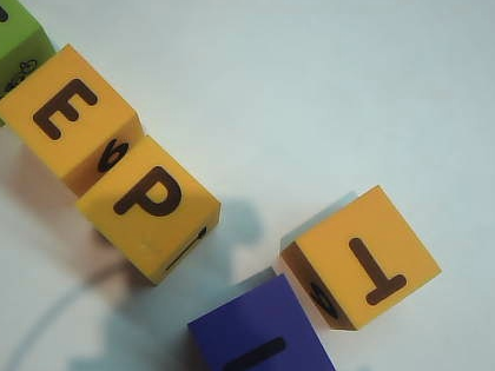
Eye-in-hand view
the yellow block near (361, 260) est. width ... 59 millimeters.
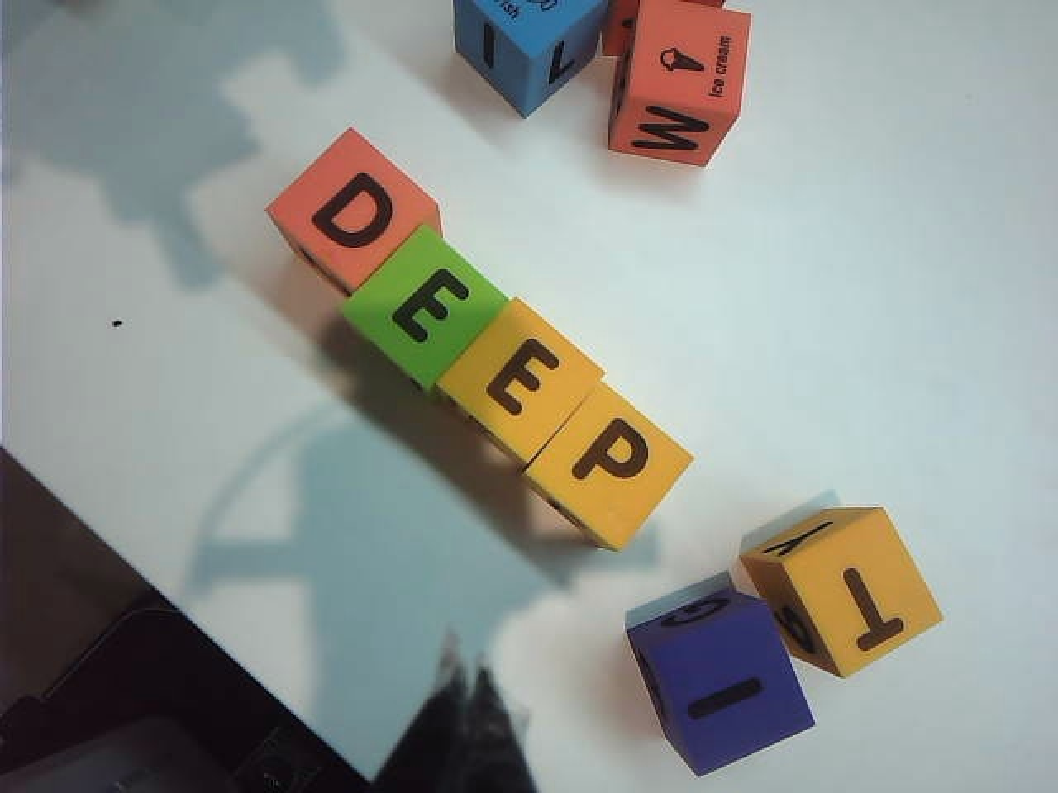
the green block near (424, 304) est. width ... 48 millimeters.
